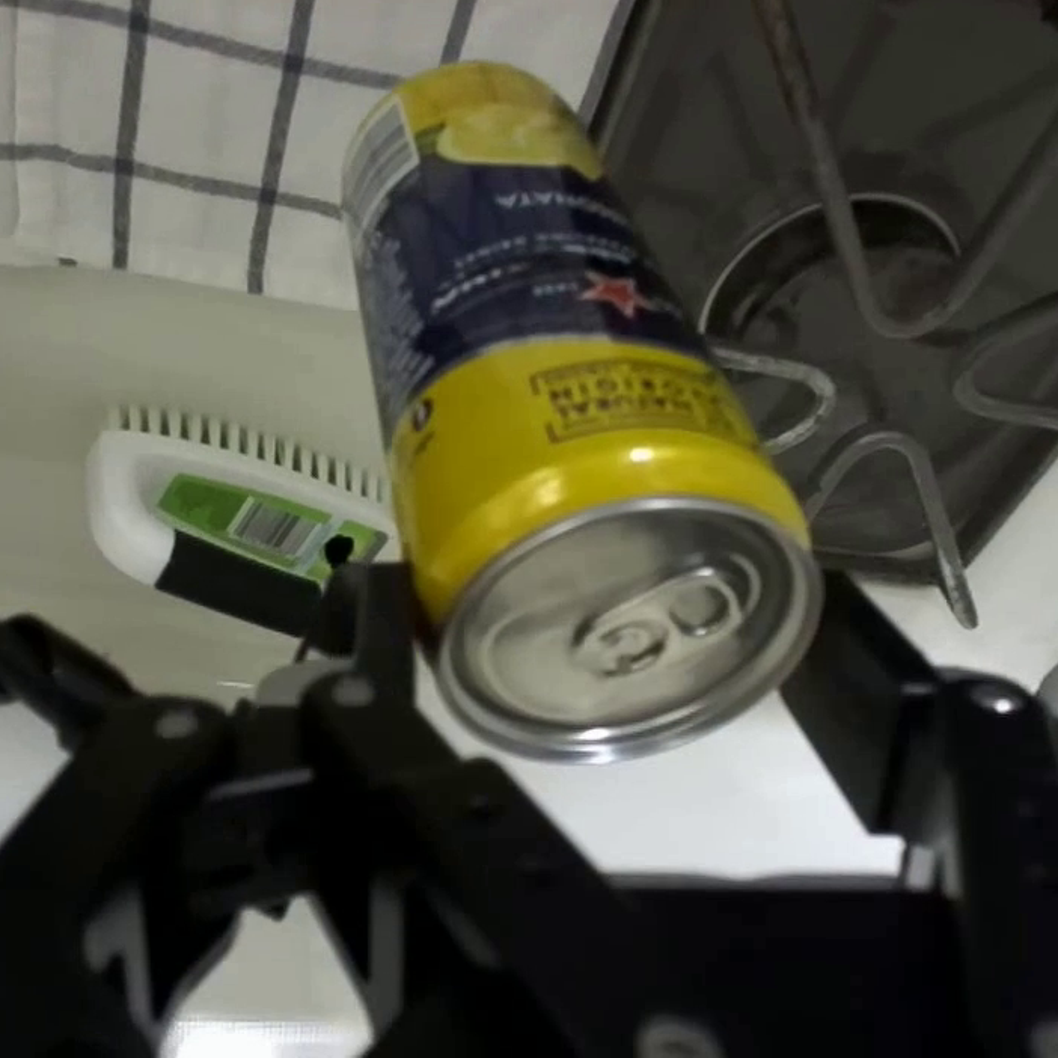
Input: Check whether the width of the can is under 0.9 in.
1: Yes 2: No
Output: 2
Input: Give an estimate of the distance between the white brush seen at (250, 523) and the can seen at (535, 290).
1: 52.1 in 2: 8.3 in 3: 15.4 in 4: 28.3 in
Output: 2
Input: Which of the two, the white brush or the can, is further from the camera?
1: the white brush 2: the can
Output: 1
